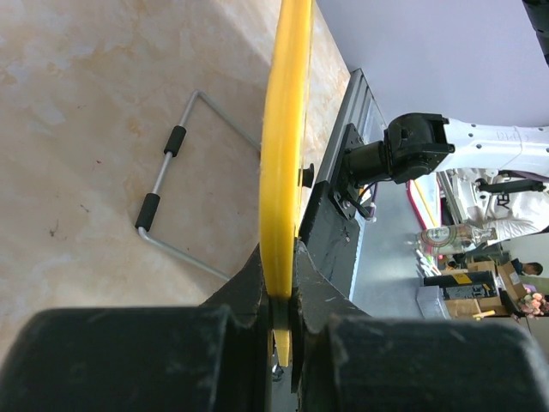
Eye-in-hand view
**Question:** For this image, determine the depth of pixel (346, 15). Measure in cm.
**Answer:** I'd estimate 67 centimeters.

**Question:** From the camera's point of view, is pixel (312, 235) more than 90 centimeters away? Return a boolean.
**Answer:** False

**Question:** Check which of pixel (40, 117) and pixel (383, 54) is farther from the camera.
**Answer:** Pixel (383, 54) is the farther one.

**Question:** I wonder if pixel (214, 133) is further away from the camera than pixel (71, 190). Return a boolean.
**Answer:** True

